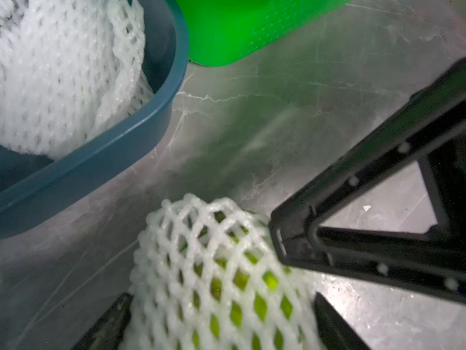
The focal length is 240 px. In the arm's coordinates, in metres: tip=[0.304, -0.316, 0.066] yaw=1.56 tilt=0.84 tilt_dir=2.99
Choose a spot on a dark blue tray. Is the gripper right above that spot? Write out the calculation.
Dark blue tray: at (131, 130)
Spot straight below the gripper: (225, 305)
Gap right in the picture ≈ -0.041 m
Gap up in the picture ≈ 0.063 m
Picture right, in the arm's axes = (cos(yaw), sin(yaw)) = (cos(1.56), sin(1.56)) = (0.011, 1.000)
Picture up, in the arm's axes = (-sin(yaw), cos(yaw)) = (-1.000, 0.011)
Move = gap right × picture right + gap up × picture up = -0.041 × (0.011, 1.000) + 0.063 × (-1.000, 0.011) = (-0.063, -0.040) m
Target = tip + move = (0.304, -0.316) + (-0.063, -0.040) = (0.241, -0.356) m
Length of the move = √((-0.063)² + (-0.040)²) = 0.075 m
Lined up (within 0.02 m)? 0.075 ≥ 0.02, so no
